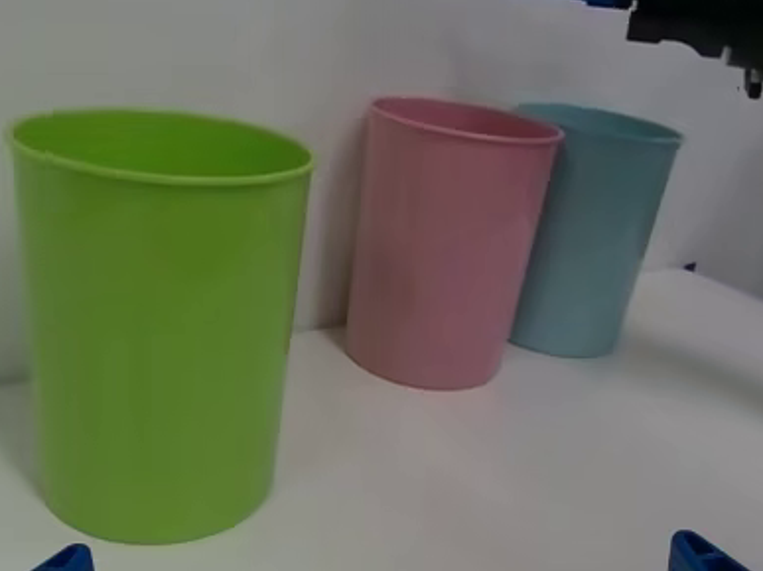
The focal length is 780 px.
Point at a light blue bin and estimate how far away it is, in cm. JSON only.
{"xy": [604, 195], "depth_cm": 64.2}
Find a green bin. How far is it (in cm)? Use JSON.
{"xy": [160, 288], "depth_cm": 36.5}
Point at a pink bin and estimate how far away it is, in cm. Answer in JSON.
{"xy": [446, 217], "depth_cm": 56.2}
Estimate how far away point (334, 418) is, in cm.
57.8
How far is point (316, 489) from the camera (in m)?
0.498
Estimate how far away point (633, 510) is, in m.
0.516
